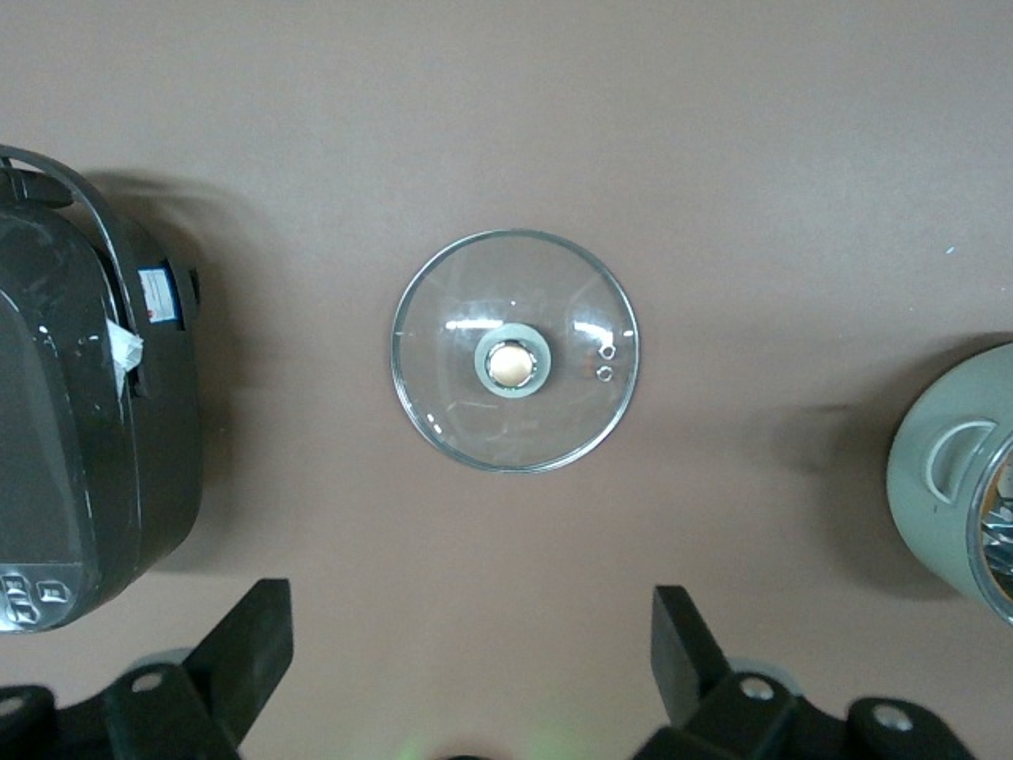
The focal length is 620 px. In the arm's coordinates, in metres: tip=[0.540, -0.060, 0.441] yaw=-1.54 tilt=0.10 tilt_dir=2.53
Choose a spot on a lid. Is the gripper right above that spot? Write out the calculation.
Lid: pixel (516, 350)
Where the gripper would land: (526, 382)
Error right in the image ≈ -0.008 m
Error up in the image ≈ 0.028 m
Image right, in the arm's axes = (cos(yaw), sin(yaw)) = (cos(-1.54), sin(-1.54)) = (0.031, -1.000)
Image up, in the arm's axes = (-sin(yaw), cos(yaw)) = (1.000, 0.031)
Move = error right * image right + error up * image up = -0.008 * (0.031, -1.000) + 0.028 * (1.000, 0.031) = (0.028, 0.009) m
Goal = tip + move = (0.540, -0.060) + (0.028, 0.009) = (0.568, -0.051) m
Distance to move = sqrt(0.028^2 + 0.009^2) = 0.029 m
Lined up (within 0.02 m)? 0.029 >= 0.02, so no
